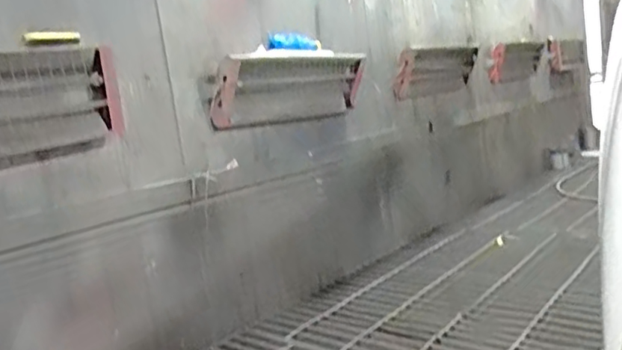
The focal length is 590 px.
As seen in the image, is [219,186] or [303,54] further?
[303,54]

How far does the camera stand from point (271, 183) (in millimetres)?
1758

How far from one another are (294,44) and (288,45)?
20mm

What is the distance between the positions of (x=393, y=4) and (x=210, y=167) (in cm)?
95.3

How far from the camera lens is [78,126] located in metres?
1.14

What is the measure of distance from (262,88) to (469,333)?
848mm

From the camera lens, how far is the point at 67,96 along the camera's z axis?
1122 mm

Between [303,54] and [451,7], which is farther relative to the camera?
[451,7]

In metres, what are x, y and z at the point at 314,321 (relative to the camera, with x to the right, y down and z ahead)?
(0.010, 0.423, 1.698)

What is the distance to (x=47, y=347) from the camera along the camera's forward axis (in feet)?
4.35

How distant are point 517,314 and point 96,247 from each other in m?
1.16

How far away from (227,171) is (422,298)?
2.270 feet

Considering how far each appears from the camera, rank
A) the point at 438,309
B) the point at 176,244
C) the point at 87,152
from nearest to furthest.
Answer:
the point at 87,152, the point at 176,244, the point at 438,309

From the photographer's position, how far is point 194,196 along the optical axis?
1504 millimetres

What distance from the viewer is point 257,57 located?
1560 mm

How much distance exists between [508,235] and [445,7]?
3.204ft

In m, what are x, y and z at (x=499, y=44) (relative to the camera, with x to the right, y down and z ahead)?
(0.847, -0.586, 2.647)

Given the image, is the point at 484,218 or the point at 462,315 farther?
the point at 484,218

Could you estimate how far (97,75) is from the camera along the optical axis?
1.14 m

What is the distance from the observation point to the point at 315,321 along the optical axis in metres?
1.71

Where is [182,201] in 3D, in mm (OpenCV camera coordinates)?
(-322, 66, 1473)

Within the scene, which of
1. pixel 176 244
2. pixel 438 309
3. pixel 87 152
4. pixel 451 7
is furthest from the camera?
pixel 451 7

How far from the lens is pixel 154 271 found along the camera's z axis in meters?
1.41
